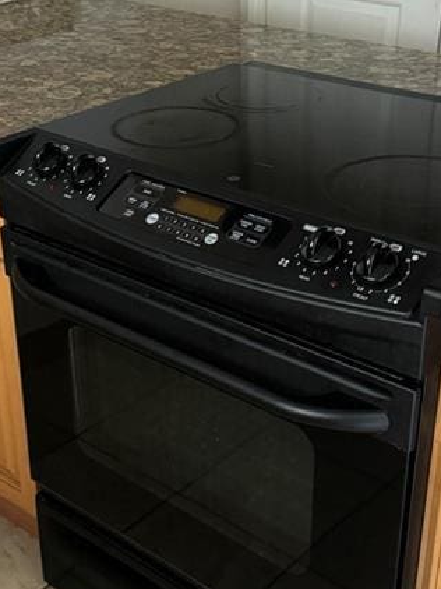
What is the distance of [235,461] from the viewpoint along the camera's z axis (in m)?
1.36

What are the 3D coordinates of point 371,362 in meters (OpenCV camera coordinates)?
(0.18, 0.08, 1.13)

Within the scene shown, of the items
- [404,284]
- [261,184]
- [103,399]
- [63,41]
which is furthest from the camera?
[63,41]

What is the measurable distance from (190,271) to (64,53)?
0.90m

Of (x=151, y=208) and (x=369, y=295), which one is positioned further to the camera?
(x=151, y=208)

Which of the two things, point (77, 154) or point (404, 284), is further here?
point (77, 154)

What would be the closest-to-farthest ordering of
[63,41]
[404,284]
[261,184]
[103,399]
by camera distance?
[404,284], [261,184], [103,399], [63,41]

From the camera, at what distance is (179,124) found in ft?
5.10

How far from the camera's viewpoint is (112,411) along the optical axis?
1.52 m

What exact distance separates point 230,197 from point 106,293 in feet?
0.79

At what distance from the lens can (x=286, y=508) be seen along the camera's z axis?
4.36ft

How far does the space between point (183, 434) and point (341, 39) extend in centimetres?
108

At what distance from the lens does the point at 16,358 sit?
67.2 inches

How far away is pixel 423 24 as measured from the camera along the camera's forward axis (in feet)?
8.78

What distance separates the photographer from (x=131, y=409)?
149cm

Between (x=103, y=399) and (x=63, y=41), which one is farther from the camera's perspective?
(x=63, y=41)

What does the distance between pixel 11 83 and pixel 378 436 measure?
39.2 inches

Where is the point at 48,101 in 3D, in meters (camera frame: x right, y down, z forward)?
(-0.29, -0.33, 1.66)

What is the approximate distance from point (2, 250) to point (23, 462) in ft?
1.46

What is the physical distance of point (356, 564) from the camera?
1.27 meters

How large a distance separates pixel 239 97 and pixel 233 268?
23.3 inches

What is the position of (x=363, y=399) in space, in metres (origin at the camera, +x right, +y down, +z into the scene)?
(0.17, 0.12, 1.14)

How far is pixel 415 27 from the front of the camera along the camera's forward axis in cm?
270
